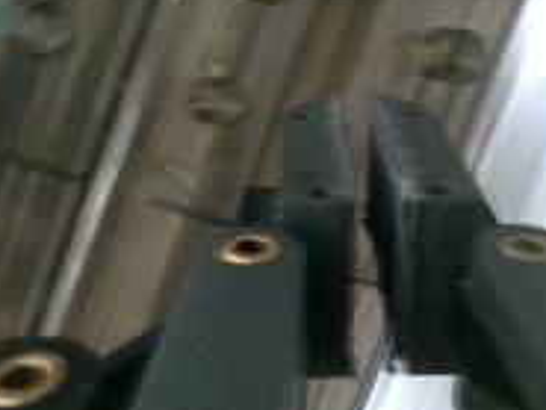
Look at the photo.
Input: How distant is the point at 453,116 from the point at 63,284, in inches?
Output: 3.6
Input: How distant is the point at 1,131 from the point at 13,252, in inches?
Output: 0.9
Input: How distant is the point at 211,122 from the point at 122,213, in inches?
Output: 1.0
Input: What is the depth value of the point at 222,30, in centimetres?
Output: 12.6
